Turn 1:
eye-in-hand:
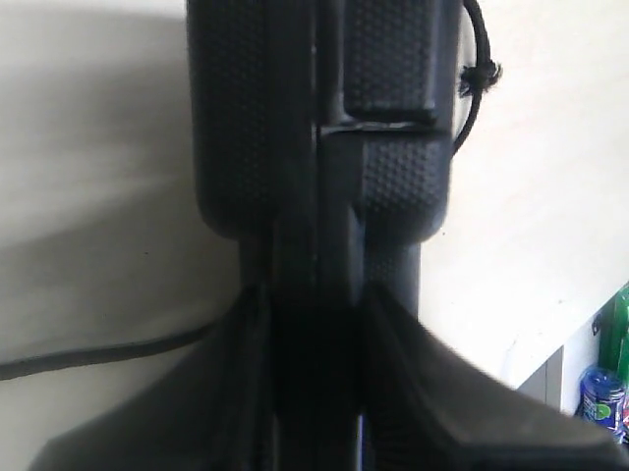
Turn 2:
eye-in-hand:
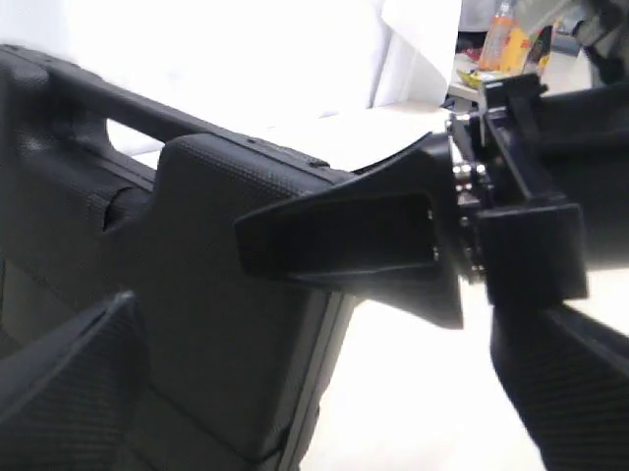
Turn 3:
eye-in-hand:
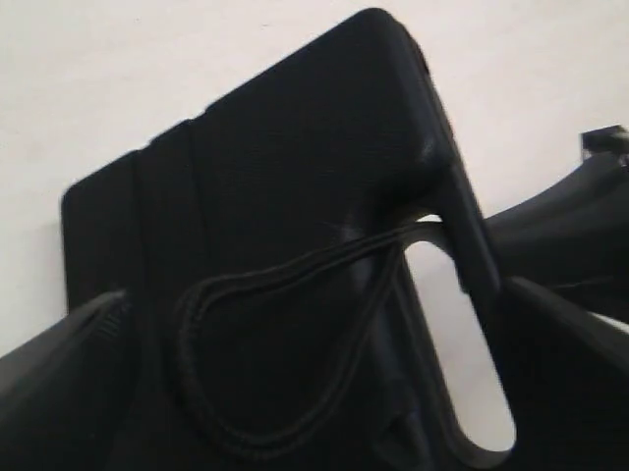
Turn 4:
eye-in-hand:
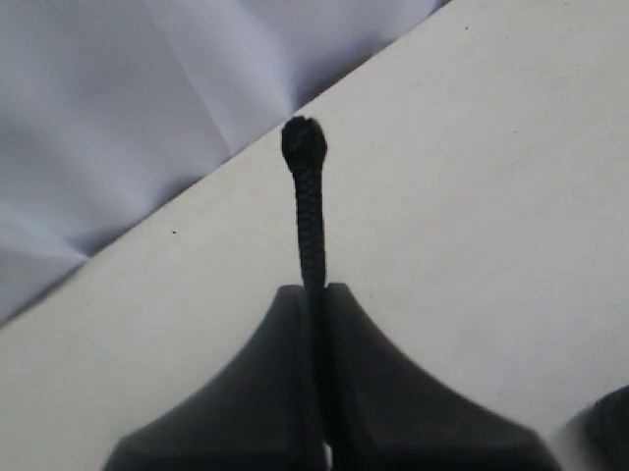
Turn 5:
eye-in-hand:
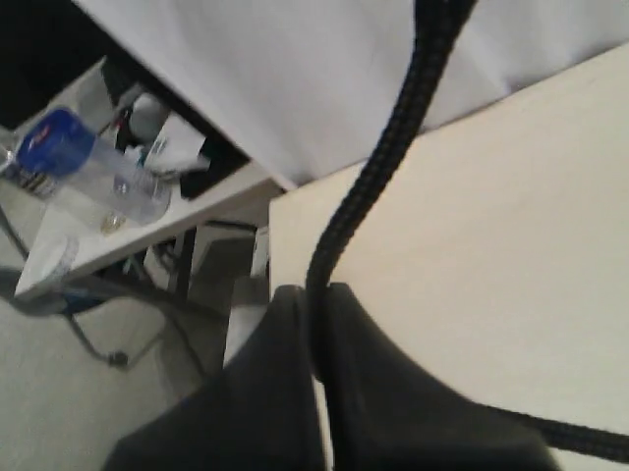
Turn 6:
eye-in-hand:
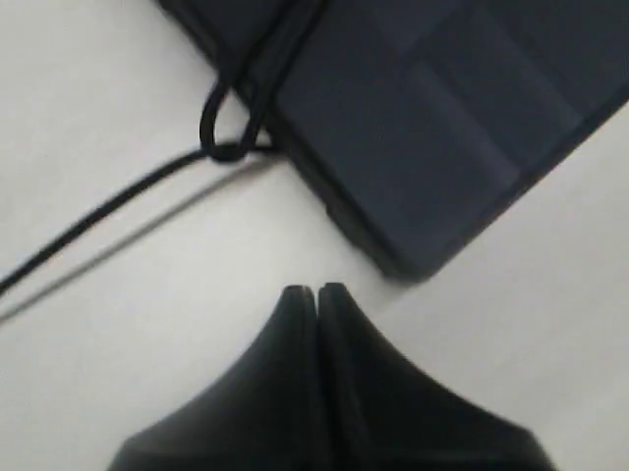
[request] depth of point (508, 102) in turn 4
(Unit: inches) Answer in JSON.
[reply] {"result_in": 14.0}
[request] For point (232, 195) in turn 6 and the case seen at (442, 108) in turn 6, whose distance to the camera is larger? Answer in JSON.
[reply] {"result": "point (232, 195) in turn 6"}
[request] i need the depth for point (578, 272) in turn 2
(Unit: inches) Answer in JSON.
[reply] {"result_in": 3.7}
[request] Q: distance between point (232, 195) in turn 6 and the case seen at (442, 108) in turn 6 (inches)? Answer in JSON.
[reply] {"result_in": 5.4}
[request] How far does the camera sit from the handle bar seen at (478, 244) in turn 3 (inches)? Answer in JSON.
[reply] {"result_in": 6.7}
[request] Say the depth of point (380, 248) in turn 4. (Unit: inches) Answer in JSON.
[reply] {"result_in": 12.6}
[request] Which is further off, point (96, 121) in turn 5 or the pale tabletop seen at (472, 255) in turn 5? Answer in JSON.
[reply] {"result": "point (96, 121) in turn 5"}
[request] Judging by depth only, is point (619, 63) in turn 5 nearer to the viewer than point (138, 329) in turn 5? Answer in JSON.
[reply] {"result": true}
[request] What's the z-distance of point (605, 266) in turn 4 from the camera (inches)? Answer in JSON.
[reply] {"result_in": 11.2}
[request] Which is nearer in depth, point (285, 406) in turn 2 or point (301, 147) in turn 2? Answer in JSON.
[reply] {"result": "point (285, 406) in turn 2"}
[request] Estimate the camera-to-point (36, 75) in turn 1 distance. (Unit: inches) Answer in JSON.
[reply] {"result_in": 8.5}
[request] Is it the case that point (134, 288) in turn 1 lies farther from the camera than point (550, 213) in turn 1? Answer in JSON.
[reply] {"result": false}
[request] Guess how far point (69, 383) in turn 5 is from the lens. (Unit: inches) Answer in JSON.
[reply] {"result_in": 79.2}
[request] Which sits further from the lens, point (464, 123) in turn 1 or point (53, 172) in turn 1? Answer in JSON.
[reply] {"result": "point (464, 123) in turn 1"}
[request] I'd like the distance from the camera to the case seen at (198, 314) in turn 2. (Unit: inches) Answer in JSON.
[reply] {"result_in": 7.5}
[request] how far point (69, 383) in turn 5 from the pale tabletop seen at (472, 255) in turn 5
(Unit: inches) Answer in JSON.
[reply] {"result_in": 81.8}
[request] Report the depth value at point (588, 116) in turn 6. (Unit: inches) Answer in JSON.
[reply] {"result_in": 9.4}
